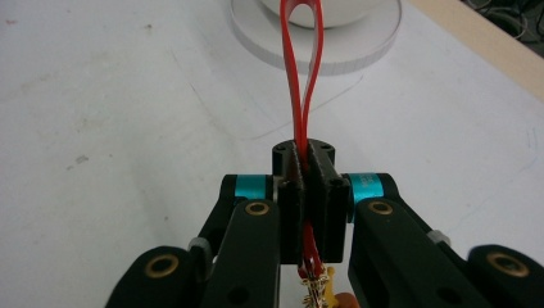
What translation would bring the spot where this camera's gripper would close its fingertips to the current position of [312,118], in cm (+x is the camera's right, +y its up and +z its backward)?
(2.4, 3.4, -11.1)

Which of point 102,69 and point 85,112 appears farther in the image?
point 102,69

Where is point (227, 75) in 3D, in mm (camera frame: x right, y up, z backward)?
(-38, 69, -244)

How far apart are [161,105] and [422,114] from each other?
0.705 feet

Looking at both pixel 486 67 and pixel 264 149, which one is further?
pixel 486 67

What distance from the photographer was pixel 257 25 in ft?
0.83

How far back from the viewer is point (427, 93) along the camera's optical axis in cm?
23.8

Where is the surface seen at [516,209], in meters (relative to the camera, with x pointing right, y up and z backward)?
(0.171, -0.039, -0.193)

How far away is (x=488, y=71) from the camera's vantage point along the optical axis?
251 millimetres

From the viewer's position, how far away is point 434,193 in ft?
0.65

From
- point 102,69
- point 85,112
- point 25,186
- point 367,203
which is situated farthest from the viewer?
point 102,69

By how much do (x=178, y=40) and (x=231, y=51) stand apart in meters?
0.05

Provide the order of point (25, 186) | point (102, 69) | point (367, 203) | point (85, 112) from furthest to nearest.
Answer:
point (102, 69)
point (85, 112)
point (25, 186)
point (367, 203)

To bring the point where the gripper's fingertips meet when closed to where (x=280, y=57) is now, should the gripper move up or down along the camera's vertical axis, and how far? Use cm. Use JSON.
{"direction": "up", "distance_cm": 8.9}

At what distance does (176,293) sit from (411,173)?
0.641 ft

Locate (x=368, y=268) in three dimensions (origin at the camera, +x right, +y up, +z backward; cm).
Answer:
(2.3, -2.8, -6.7)

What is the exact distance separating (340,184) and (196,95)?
183 millimetres

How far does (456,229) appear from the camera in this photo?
7.36 inches

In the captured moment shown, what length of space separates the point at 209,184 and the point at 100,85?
0.14 metres

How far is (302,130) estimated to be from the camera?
12.0 cm

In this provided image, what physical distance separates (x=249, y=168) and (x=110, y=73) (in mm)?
155

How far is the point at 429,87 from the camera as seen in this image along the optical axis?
0.24m

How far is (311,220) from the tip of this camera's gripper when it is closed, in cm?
2.6

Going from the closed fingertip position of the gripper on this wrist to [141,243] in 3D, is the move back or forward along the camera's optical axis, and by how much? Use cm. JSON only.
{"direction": "forward", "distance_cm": 6.7}

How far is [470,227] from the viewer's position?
18.7 centimetres

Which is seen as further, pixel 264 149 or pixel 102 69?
pixel 102 69

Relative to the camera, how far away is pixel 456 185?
0.20m
